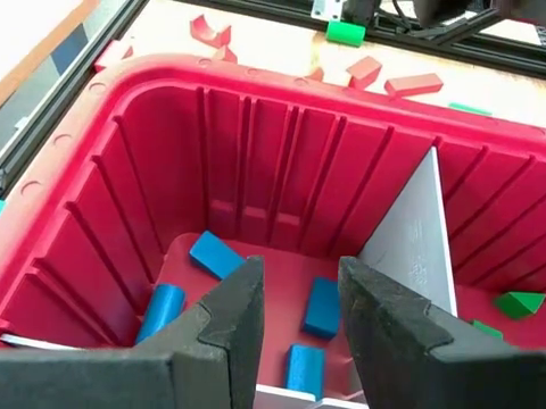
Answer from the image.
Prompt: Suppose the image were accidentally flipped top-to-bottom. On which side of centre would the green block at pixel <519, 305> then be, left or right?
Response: right

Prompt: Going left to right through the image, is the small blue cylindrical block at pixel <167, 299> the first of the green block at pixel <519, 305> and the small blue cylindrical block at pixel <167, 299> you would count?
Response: yes

